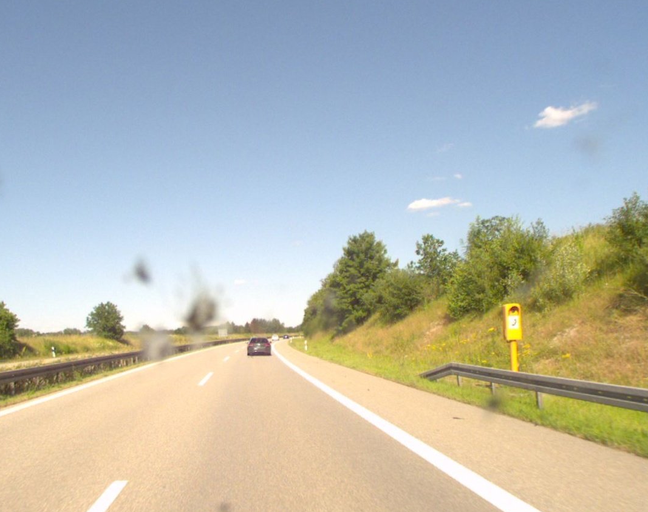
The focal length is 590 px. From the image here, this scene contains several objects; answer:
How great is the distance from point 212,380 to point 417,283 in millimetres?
30508

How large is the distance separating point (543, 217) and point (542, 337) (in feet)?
31.4

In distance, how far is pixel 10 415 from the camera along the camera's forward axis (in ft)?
34.7

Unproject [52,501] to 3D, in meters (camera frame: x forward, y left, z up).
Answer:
(4.89, 2.51, -2.23)

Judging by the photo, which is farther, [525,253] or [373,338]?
[373,338]

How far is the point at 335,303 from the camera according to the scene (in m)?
65.8

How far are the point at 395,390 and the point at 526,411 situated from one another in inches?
209

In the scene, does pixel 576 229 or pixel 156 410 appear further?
pixel 576 229

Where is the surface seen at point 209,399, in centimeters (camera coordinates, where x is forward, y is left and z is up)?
(1346, 278, -336)

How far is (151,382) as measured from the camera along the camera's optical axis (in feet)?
60.0

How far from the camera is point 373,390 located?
51.2ft

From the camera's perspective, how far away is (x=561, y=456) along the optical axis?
742 cm

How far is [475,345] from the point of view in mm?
26208

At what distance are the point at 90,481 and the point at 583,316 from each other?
19.4 m

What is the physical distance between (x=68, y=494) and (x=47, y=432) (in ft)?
13.1

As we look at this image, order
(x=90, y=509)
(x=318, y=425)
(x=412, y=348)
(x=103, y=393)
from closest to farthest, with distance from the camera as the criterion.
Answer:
1. (x=90, y=509)
2. (x=318, y=425)
3. (x=103, y=393)
4. (x=412, y=348)

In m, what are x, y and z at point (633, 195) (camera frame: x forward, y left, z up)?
(22.29, -10.15, 1.82)

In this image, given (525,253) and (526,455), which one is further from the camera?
(525,253)

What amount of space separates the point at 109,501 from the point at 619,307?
18.8 metres

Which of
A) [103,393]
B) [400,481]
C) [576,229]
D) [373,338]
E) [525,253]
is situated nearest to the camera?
[400,481]

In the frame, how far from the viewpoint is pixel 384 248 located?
65343 mm

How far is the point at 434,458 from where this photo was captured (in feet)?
23.3

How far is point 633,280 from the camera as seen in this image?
2095 cm
